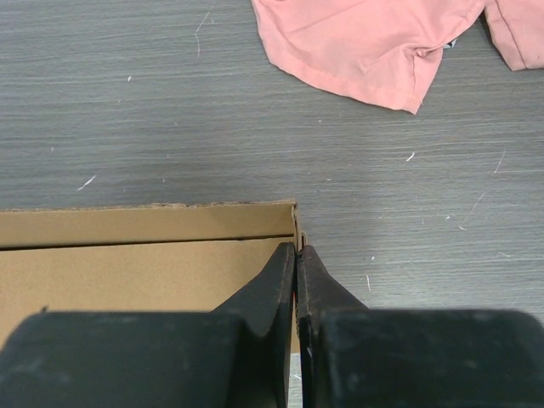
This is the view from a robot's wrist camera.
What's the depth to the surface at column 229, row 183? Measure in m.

The depth is 0.389m.

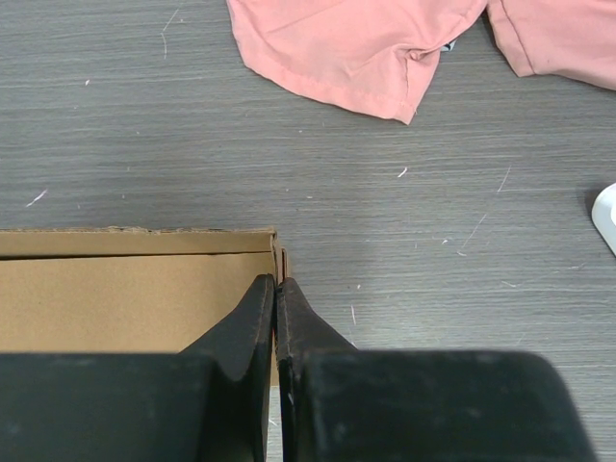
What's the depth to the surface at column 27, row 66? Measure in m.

The depth is 0.396m.

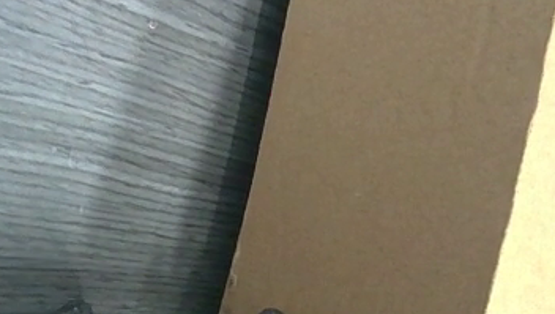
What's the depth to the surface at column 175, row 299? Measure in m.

The depth is 0.168m.

